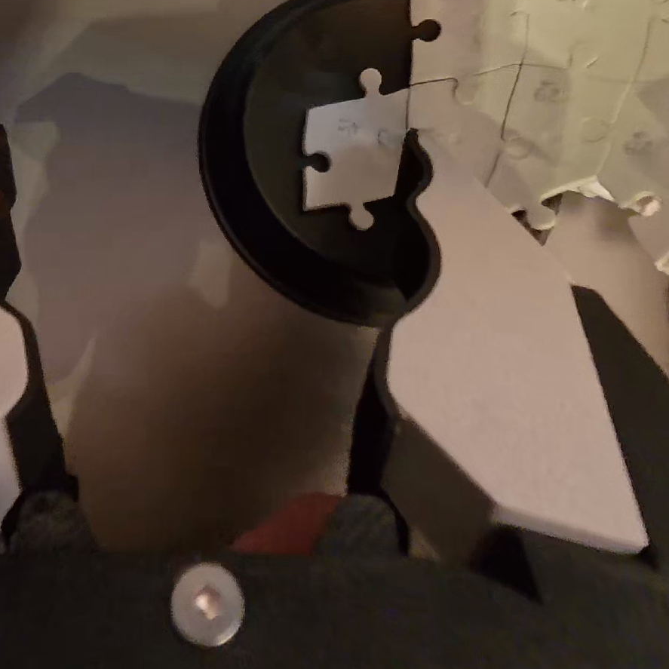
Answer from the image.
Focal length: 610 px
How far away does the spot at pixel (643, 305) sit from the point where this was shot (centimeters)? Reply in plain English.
Relative to the camera, the spot at pixel (643, 305) sits at a depth of 16.7 centimeters.
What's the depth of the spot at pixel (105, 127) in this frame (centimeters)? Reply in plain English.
Relative to the camera, the spot at pixel (105, 127) sits at a depth of 14.2 centimeters.
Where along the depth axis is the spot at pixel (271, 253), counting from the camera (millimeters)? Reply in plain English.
The spot at pixel (271, 253) is at a depth of 146 millimeters.
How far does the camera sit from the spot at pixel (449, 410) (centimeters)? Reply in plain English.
In camera coordinates, the spot at pixel (449, 410) has a depth of 7.8 centimeters.
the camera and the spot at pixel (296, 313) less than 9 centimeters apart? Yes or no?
no
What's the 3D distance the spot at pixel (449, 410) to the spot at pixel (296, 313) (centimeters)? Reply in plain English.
A string stretched from the spot at pixel (449, 410) to the spot at pixel (296, 313) would measure 7.8 centimeters.
